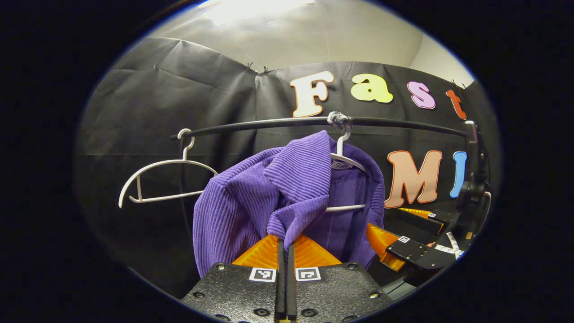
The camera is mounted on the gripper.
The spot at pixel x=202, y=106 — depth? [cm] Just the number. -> 50
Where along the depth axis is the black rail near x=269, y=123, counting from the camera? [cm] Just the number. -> 26
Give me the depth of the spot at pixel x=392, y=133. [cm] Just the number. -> 50
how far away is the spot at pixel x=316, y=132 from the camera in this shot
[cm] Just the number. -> 68
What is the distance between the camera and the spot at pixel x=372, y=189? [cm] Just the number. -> 25
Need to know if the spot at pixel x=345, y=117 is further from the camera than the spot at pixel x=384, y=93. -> no
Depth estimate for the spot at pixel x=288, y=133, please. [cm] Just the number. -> 74
